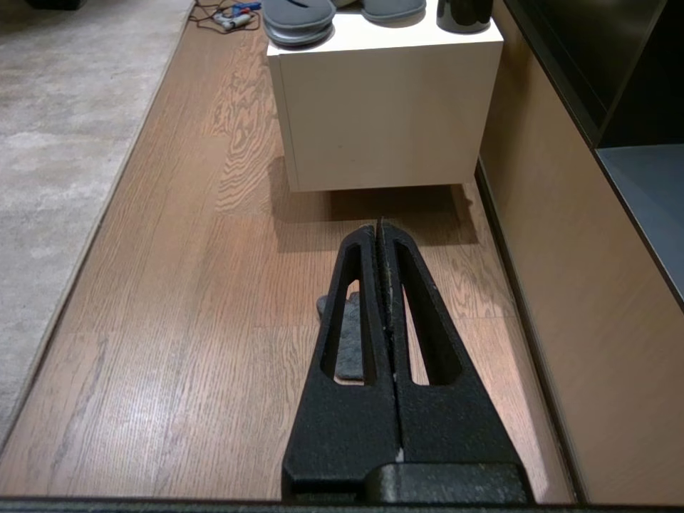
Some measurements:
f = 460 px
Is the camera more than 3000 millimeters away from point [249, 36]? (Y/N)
N.
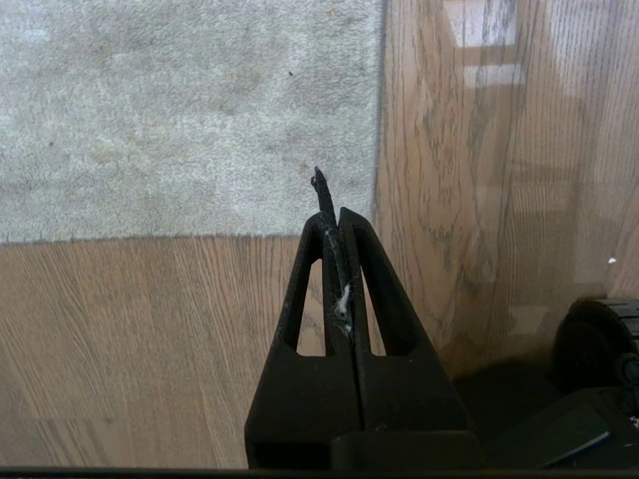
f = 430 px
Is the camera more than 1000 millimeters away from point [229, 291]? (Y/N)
N.
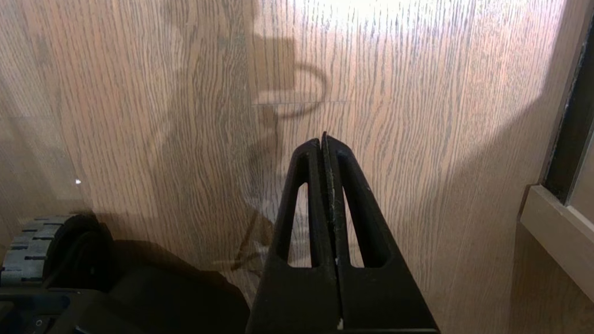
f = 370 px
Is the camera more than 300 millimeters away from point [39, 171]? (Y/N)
Y.
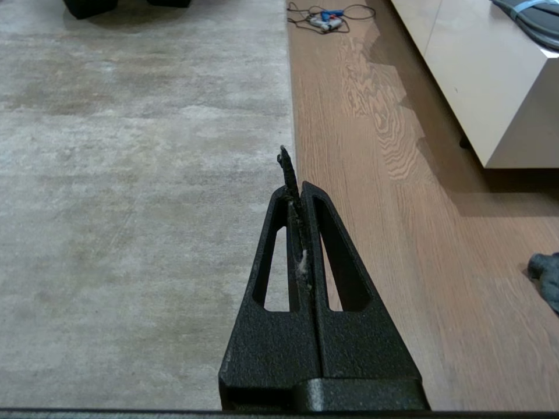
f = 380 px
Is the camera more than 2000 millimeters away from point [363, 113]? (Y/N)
N.
